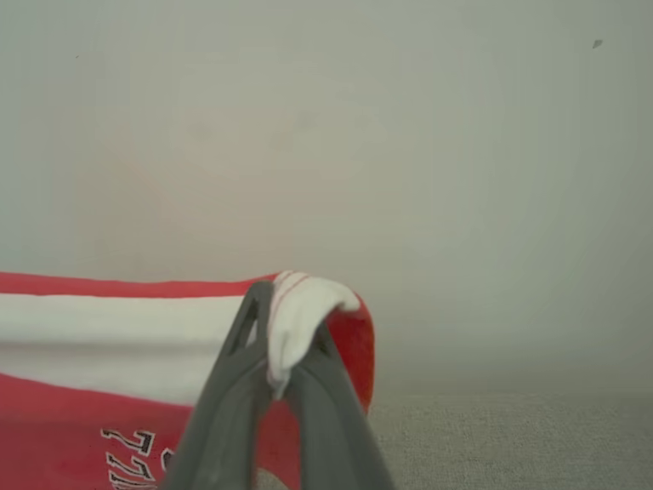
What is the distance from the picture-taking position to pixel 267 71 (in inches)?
13.64

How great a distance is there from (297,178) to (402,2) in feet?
0.49

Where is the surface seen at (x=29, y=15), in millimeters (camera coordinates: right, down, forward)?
(-254, -197, 349)

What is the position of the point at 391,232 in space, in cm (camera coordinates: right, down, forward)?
(5.8, -1.0, 38.1)

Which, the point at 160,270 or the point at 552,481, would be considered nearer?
the point at 552,481

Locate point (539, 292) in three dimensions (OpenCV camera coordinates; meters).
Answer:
(0.190, 0.043, 0.383)

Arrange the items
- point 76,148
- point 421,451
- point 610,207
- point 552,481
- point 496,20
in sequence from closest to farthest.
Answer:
point 552,481 → point 421,451 → point 496,20 → point 610,207 → point 76,148

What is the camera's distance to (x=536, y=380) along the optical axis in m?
0.41

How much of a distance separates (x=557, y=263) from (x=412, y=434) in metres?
0.21

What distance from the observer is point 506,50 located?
1.059 feet

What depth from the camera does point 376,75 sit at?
339 millimetres

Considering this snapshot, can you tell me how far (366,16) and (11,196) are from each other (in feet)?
1.27

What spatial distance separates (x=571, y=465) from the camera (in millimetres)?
232

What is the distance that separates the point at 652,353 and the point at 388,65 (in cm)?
35.0

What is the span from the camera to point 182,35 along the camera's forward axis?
343 mm

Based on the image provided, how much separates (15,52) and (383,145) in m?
0.34

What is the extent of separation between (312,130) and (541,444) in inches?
11.03

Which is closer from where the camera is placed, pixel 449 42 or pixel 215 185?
pixel 449 42

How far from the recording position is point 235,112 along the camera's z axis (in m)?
0.36

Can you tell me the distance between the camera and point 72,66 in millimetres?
361

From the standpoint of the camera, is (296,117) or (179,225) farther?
(179,225)

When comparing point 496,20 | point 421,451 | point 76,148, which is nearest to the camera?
point 421,451

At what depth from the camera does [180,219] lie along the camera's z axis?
0.40m
